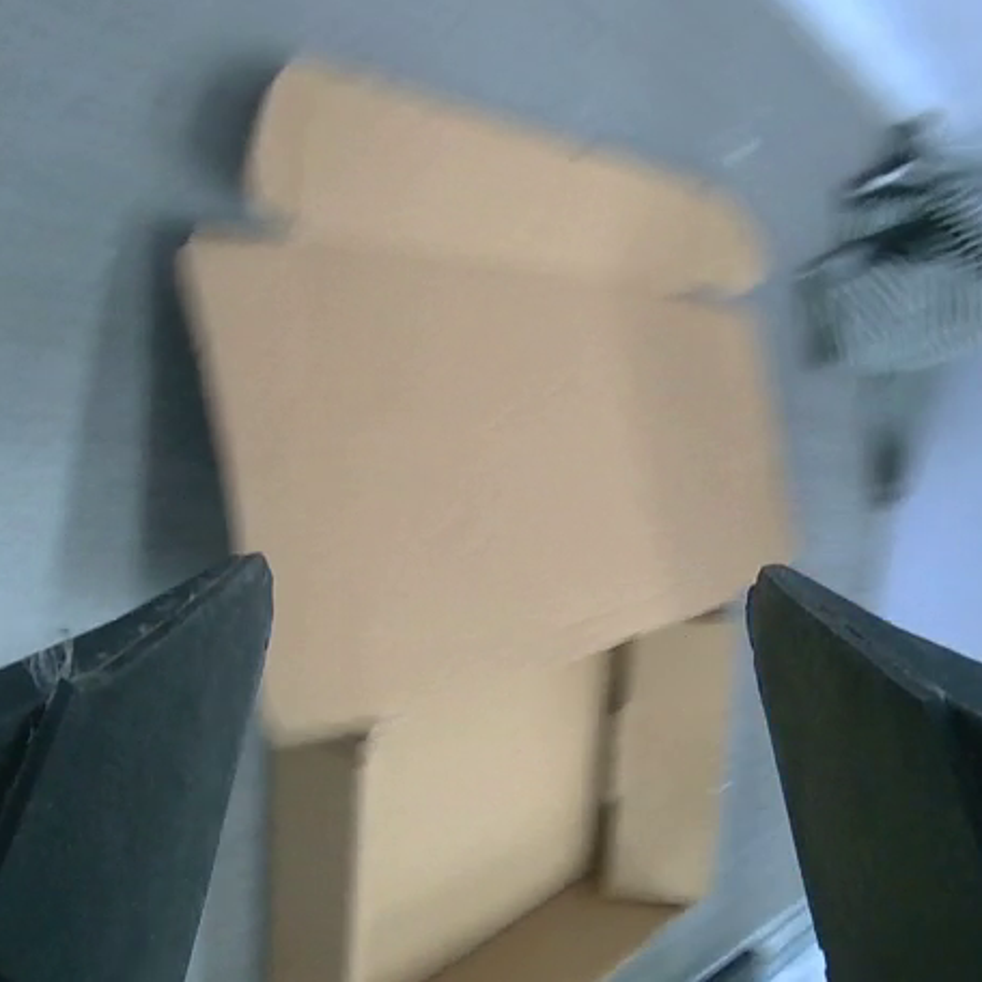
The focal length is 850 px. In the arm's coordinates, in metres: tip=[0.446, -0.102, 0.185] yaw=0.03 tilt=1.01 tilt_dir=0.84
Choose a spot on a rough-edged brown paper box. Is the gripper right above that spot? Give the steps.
Rough-edged brown paper box: at (500, 449)
Where the gripper would land: (89, 437)
Offset right in the picture ≈ 0.149 m
Offset up in the picture ≈ -0.019 m
Picture right, in the arm's axes = (cos(yaw), sin(yaw)) = (cos(0.03), sin(0.03)) = (1.000, 0.030)
Picture up, in the arm's axes = (-sin(yaw), cos(yaw)) = (-0.030, 1.000)
Move = offset right * picture right + offset up * picture up = 0.149 * (1.000, 0.030) + (-0.019) * (-0.030, 1.000) = (0.150, -0.015) m
New position = tip + move = (0.446, -0.102) + (0.150, -0.015) = (0.596, -0.117) m
Length of the move = sqrt(0.150^2 + (-0.015)^2) = 0.151 m
Lined up (within 0.02 m)? 0.151 >= 0.02, so no
